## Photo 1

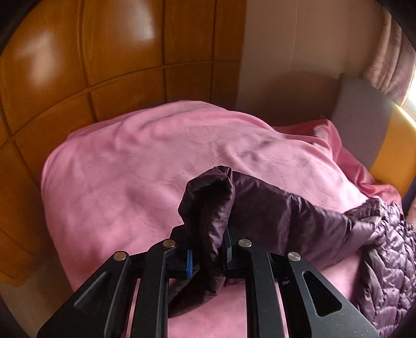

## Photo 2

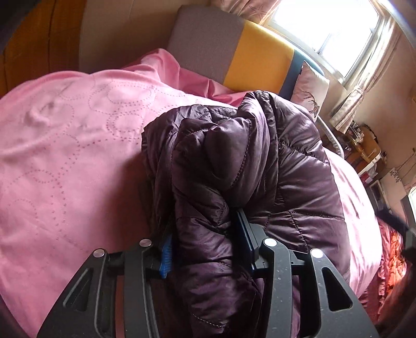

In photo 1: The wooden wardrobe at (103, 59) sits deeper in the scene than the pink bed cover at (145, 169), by 11.5 cm.
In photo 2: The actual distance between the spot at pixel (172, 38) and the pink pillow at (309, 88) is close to 89.5 cm.
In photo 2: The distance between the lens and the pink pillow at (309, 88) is 78.2 cm.
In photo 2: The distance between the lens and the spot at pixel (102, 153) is 19.1 cm.
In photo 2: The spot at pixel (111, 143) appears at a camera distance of 20.4 cm.
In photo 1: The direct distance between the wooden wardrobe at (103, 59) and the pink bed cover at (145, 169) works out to 55.0 cm.
